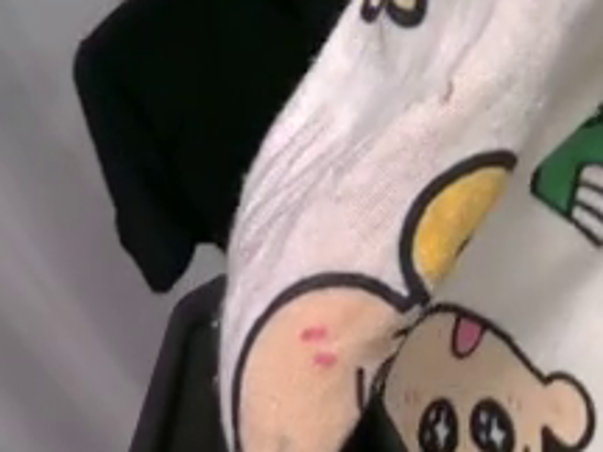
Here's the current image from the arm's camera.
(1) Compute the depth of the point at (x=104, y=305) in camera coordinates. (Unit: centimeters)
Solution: 129.1 centimeters
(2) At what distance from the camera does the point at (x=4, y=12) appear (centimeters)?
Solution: 105.9 centimeters
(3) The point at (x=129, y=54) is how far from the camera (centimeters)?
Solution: 67.4 centimeters
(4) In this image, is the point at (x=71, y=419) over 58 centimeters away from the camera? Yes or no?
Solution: yes
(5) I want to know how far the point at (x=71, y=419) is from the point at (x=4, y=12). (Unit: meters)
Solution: 0.612 meters
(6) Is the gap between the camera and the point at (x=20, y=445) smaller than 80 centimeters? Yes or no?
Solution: no
